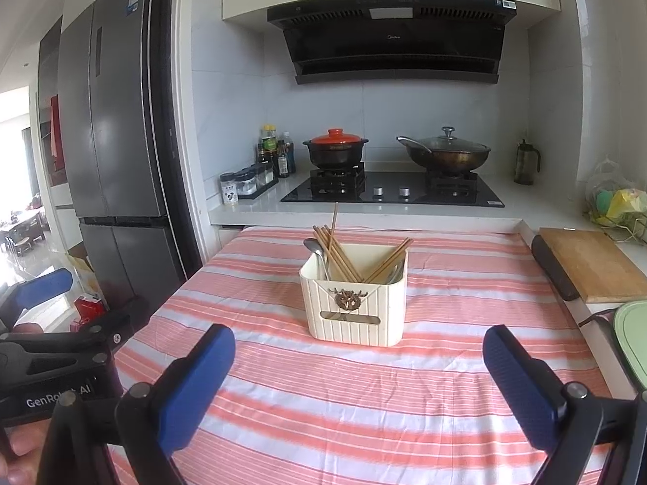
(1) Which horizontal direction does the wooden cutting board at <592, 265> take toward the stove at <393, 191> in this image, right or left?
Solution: Left
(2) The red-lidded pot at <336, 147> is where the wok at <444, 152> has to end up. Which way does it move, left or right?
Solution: Left
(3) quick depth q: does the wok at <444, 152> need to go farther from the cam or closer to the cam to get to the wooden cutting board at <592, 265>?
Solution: Closer
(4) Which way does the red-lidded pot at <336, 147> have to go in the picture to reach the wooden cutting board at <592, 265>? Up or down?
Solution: Down
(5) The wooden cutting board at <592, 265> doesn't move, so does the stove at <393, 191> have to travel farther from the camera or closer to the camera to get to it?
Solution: Closer
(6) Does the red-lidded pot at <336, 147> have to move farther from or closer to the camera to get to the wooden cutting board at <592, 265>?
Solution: Closer
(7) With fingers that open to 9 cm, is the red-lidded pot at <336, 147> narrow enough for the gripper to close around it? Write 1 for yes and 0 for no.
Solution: 0
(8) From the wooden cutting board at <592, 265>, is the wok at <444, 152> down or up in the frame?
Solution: Up
